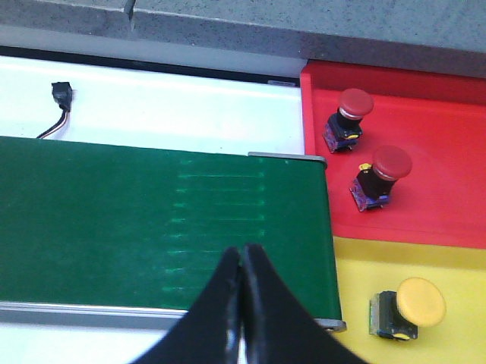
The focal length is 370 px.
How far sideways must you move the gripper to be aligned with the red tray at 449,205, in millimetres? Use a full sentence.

To line the gripper up with the red tray at 449,205, it needs to move 234 mm to the right.

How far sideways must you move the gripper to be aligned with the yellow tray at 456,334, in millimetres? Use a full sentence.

To line the gripper up with the yellow tray at 456,334, it needs to move 199 mm to the right.

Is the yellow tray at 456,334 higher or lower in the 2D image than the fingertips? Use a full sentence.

In the 2D image, the yellow tray at 456,334 appears lower than the fingertips.

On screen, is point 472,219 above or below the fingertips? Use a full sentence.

Point 472,219 appears above the fingertips in the picture.

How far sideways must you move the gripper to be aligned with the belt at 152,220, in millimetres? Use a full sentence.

To line the gripper up with the belt at 152,220, it needs to move 80 mm to the left.

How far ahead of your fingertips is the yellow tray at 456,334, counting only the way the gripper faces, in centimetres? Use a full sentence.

Only counting the approach direction, the yellow tray at 456,334 is forward of the fingertip plane by 18.3 cm.

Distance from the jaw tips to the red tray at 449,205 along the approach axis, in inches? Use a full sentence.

The forward offset of the red tray at 449,205 from the gripper's fingertips along the gripper's axis is 11.7 in.

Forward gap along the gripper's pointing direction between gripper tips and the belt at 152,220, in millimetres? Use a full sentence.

Counting only the direction the gripper points, the belt at 152,220 is ahead of the jaw tips by 186 mm.

